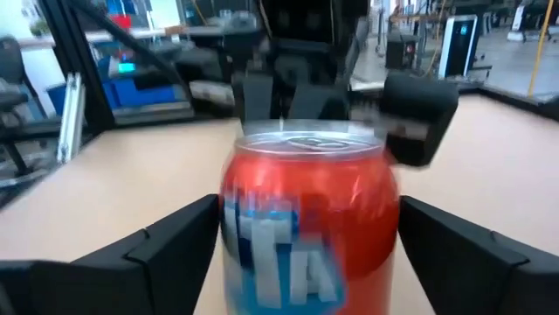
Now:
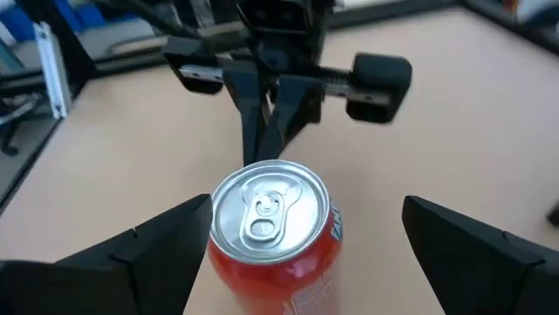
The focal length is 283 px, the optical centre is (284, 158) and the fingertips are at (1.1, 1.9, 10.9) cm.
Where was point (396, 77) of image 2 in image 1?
[440, 94]
